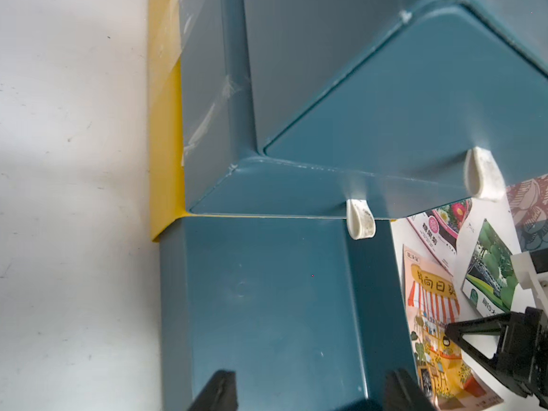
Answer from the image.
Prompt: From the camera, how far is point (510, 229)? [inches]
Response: 22.7 in

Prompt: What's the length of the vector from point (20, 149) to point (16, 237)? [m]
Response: 0.051 m

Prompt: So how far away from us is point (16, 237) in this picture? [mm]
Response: 202 mm

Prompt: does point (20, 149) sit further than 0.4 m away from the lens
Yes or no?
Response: no

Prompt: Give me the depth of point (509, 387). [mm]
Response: 269 mm

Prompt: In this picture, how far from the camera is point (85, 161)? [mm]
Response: 230 mm

